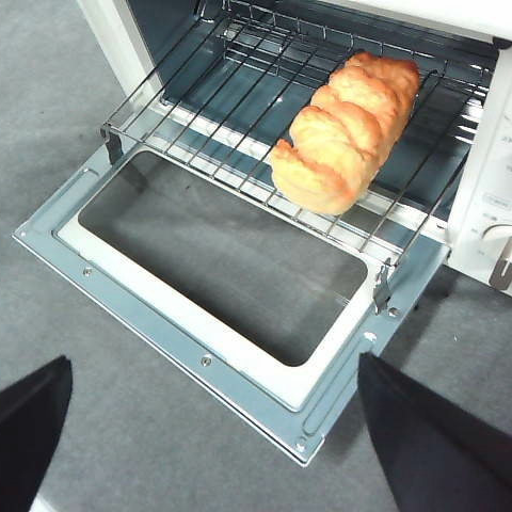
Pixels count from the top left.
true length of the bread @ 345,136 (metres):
0.105
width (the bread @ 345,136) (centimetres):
5.6
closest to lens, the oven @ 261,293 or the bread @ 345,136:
bread
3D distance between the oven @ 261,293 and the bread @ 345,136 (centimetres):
14.8
